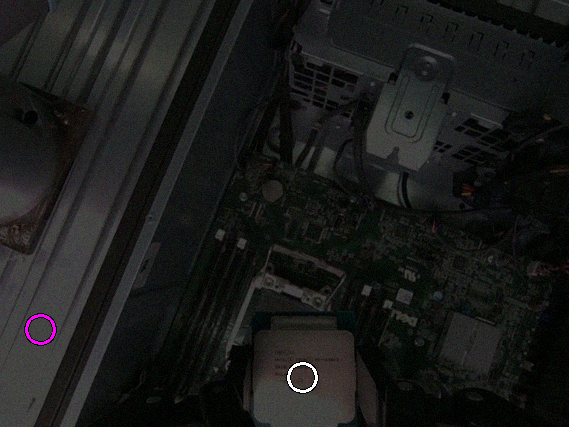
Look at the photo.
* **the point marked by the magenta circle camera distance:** 34 centimetres
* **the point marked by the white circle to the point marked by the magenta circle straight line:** 32 centimetres
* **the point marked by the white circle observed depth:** 14 centimetres
